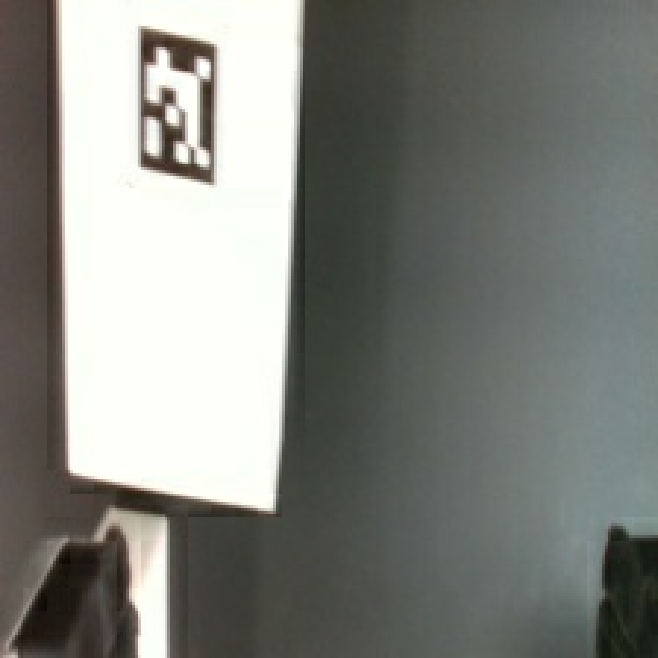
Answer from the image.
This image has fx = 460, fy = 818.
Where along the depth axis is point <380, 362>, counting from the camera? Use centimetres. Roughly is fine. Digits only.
16
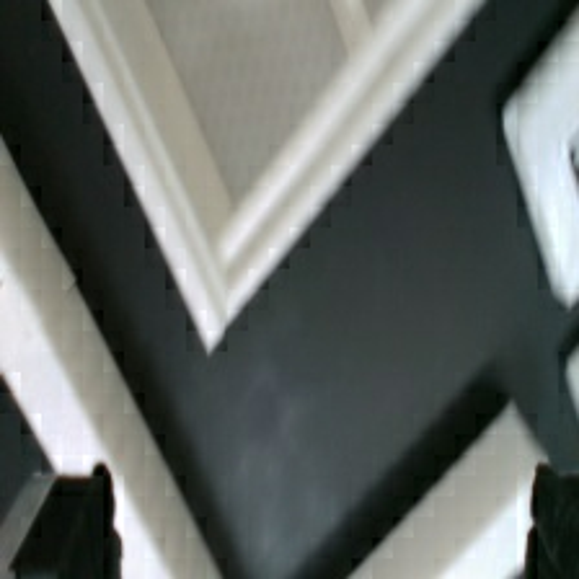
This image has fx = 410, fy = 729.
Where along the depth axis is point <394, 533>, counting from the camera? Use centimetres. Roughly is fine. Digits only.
21
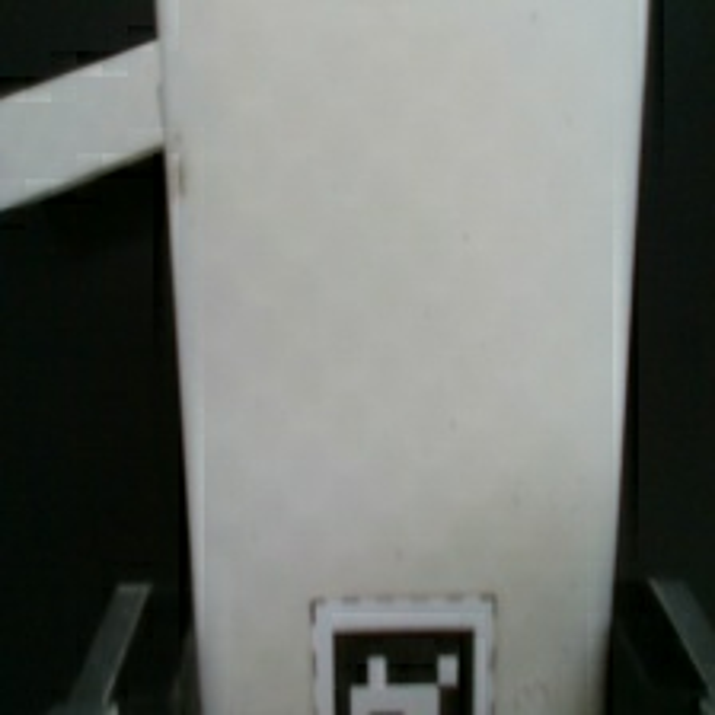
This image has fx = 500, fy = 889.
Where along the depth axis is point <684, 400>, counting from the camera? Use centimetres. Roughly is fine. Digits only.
25
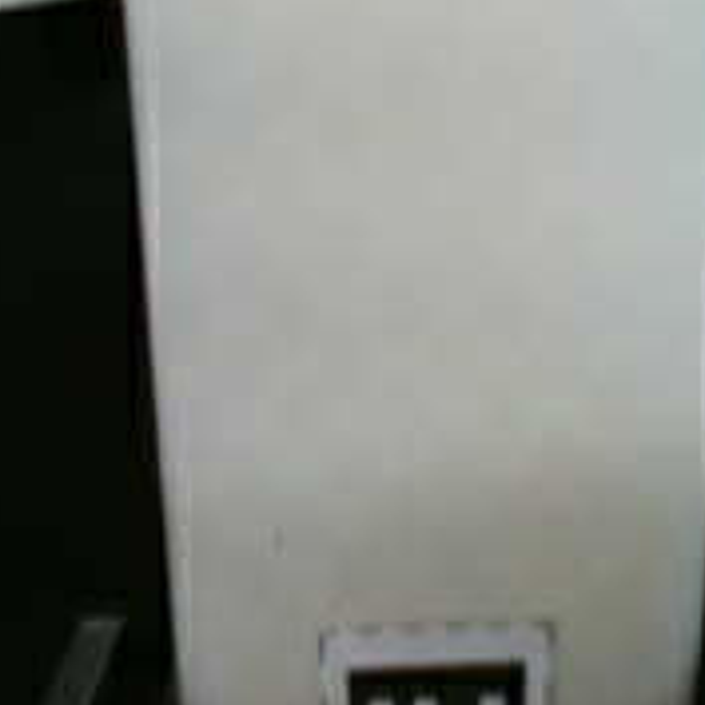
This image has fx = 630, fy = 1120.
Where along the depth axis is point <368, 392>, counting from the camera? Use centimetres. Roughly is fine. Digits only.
7
